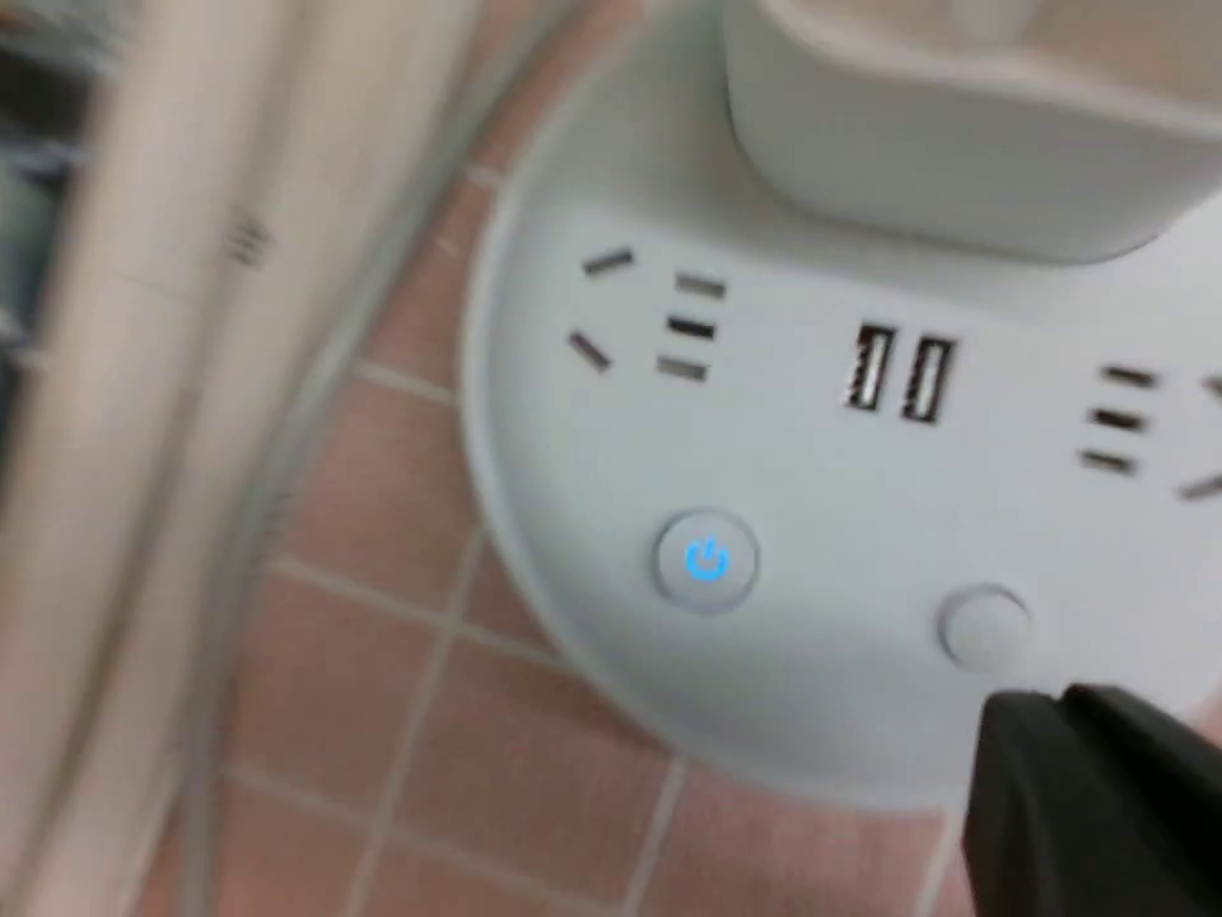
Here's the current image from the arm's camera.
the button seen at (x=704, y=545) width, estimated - 0.015 m
